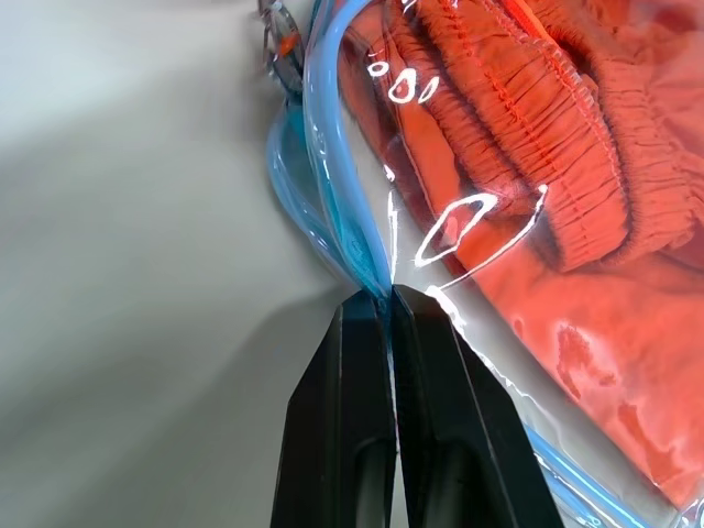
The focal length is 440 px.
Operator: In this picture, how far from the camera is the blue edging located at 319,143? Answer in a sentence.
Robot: The blue edging located at 319,143 is at a depth of 8.7 centimeters.
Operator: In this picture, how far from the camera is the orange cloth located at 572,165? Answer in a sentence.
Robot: The orange cloth located at 572,165 is at a depth of 10.9 centimeters.
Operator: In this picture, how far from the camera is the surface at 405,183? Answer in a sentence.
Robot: The surface at 405,183 is at a depth of 11.0 centimeters.
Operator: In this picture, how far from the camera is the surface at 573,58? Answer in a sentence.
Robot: The surface at 573,58 is at a depth of 12.0 centimeters.
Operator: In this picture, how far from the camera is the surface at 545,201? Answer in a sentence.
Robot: The surface at 545,201 is at a depth of 11.1 centimeters.
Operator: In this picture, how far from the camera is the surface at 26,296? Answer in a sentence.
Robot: The surface at 26,296 is at a depth of 8.7 centimeters.
